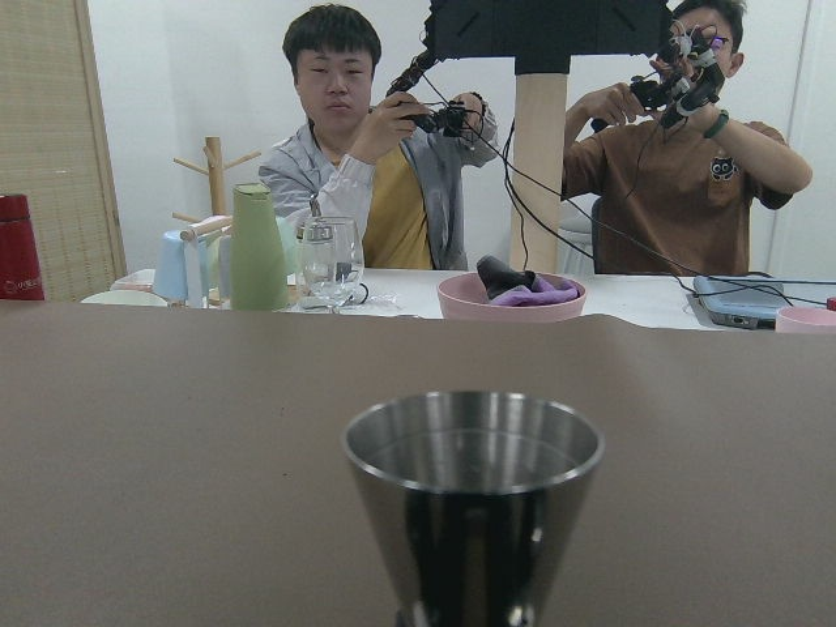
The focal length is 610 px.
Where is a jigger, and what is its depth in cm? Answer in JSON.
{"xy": [472, 480], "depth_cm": 21.4}
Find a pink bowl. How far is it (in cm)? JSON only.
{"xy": [460, 306], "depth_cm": 73.8}
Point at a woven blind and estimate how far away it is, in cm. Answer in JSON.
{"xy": [80, 188], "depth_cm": 186.5}
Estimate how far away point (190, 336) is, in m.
0.606
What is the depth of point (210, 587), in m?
0.273
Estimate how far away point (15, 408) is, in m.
0.450
